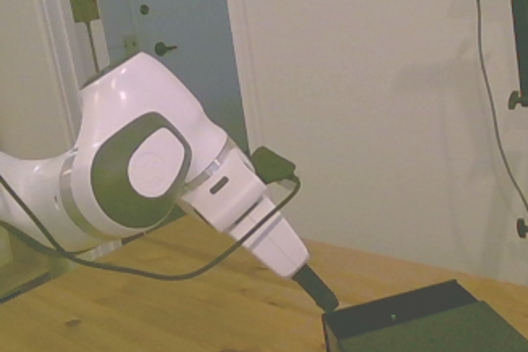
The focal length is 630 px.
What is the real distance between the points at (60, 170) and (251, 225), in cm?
17.9
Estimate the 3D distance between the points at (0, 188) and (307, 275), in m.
0.31
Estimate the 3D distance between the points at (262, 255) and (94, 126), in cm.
19.4
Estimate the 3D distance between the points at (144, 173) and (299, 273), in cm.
21.1
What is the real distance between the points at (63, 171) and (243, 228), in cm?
16.9
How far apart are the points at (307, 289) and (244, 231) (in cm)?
12.1
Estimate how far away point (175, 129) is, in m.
0.58
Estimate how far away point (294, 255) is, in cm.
60.7
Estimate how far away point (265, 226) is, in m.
0.60
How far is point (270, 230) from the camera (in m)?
0.60
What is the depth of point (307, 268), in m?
0.66
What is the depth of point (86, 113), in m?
0.58
